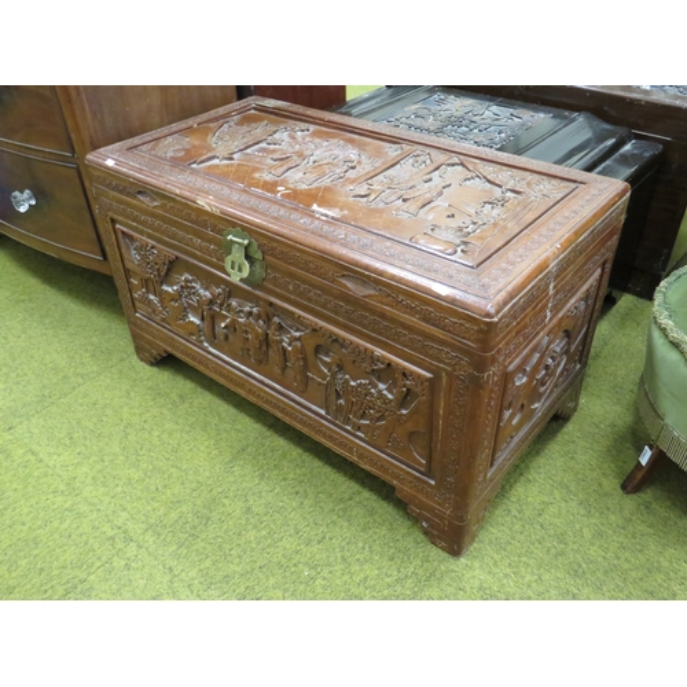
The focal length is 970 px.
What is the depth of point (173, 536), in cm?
194.4
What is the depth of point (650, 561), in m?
1.867
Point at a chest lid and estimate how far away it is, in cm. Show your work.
Position in the image: (373, 193)
Opposite edges: (96, 151), (620, 209)
Apparent size = √((620 − 96)² + (209 − 151)²) = 527 px
Physical size ≈ 100.7 cm
Depth = focal length × physical size / apparent size = 970 × 100.7 / 527 = 185.3 cm
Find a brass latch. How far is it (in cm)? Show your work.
Position in the image: (242, 257)
Opposite edges: (230, 230), (256, 285)
Apparent size = √((256 − 230)² + (285 − 230)²) = 61 px
Physical size ≈ 11.6 cm
Depth = focal length × physical size / apparent size = 970 × 11.6 / 61 = 184.5 cm
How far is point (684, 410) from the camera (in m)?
1.812
